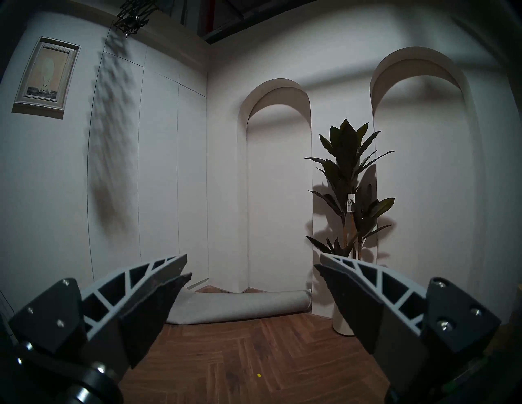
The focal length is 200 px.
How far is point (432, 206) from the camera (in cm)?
134.2
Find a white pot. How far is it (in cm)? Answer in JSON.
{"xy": [339, 324], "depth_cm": 133.7}
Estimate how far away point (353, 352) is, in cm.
111.2
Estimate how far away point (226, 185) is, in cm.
214.3
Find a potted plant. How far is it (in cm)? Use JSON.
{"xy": [345, 145], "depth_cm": 123.8}
